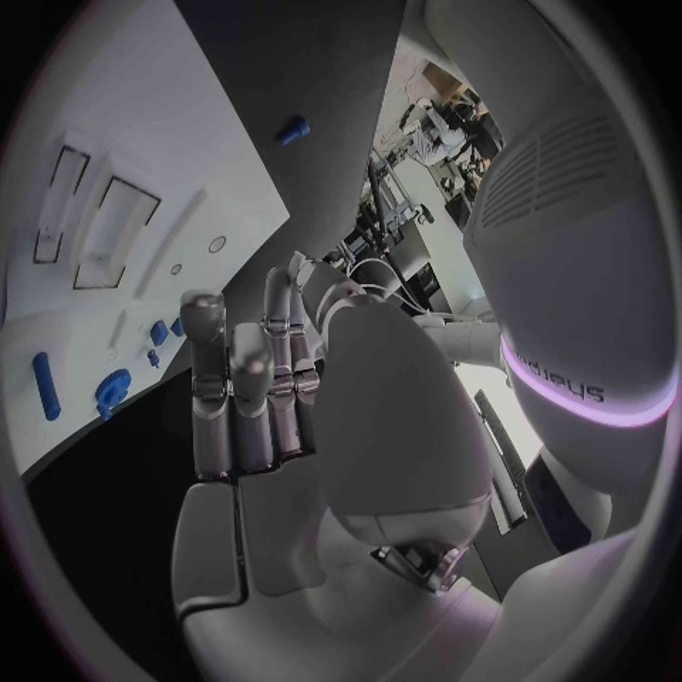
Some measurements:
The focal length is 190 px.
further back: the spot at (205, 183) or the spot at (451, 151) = spot at (451, 151)
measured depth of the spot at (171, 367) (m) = 0.32
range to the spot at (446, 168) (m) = 2.00
